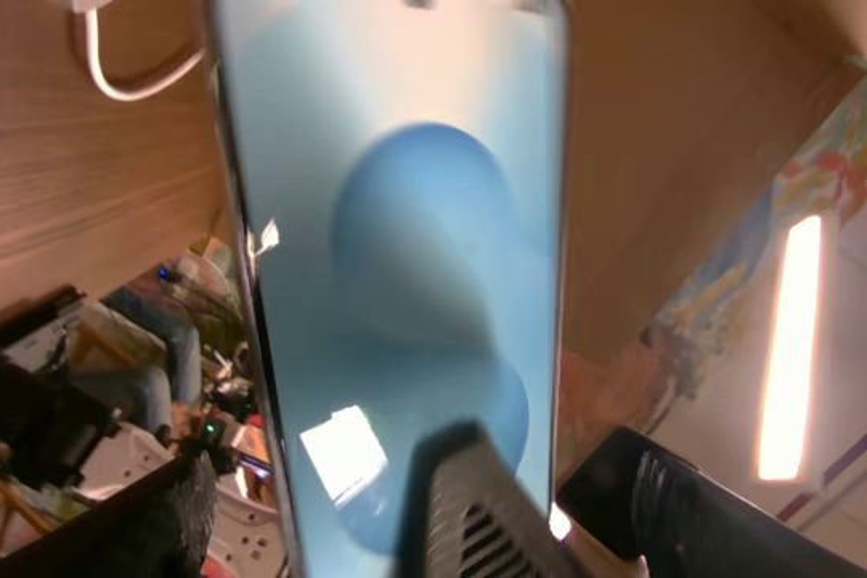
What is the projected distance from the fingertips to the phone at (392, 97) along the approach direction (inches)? 1.1 in
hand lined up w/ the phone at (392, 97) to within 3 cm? nope
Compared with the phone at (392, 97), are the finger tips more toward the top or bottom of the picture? bottom
